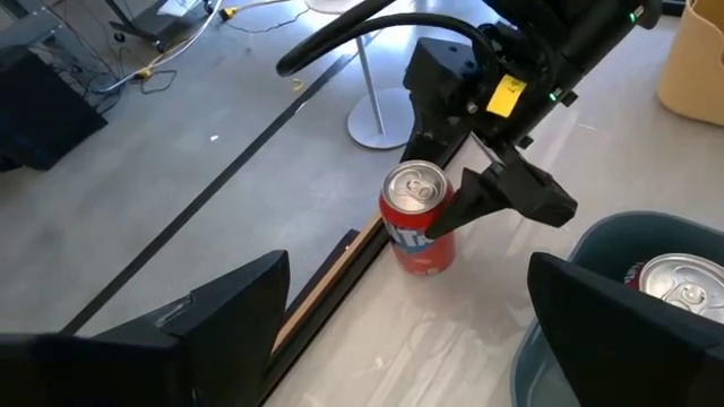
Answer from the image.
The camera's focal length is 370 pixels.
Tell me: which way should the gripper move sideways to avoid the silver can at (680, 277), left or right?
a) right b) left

b

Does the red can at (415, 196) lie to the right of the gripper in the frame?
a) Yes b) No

a

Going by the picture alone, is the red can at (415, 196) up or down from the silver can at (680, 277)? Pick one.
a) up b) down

a

